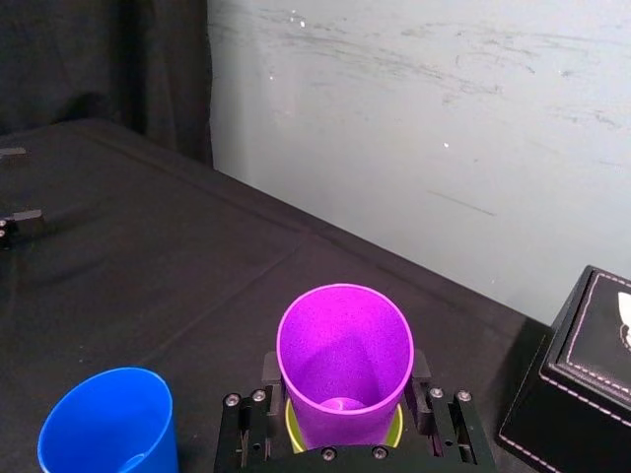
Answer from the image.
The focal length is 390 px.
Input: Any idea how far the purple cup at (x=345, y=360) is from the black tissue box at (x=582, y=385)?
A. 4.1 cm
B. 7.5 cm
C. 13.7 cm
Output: C
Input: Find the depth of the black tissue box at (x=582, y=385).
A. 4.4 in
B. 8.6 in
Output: B
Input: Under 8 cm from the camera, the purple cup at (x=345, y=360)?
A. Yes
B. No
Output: B
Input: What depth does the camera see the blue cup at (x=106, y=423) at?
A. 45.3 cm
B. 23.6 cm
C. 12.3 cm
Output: B
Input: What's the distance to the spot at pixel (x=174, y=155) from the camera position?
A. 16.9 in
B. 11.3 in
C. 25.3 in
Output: C
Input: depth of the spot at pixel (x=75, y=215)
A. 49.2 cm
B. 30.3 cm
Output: A
